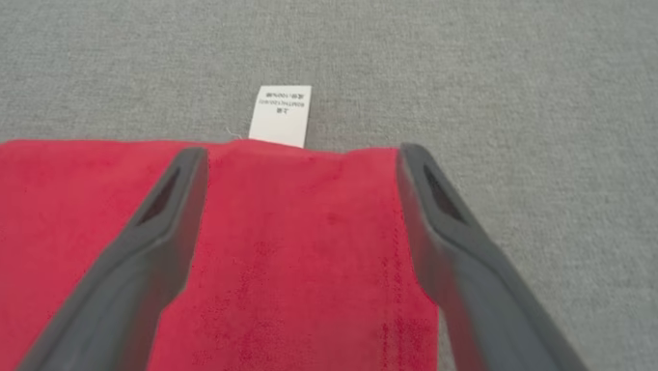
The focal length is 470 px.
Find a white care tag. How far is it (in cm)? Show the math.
Pixel: (280, 113)
Endpoints: (252, 109), (308, 117)
Size in pixels = √((308 - 252)² + (117 - 109)²) = 57 px
Actual size ≈ 2.8 cm
Distance = focal length · actual size / size in pixels = 470 · 2.8 / 57 = 23.1 cm
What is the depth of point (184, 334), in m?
0.181
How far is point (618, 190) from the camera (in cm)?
21.1
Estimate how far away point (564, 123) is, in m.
0.231
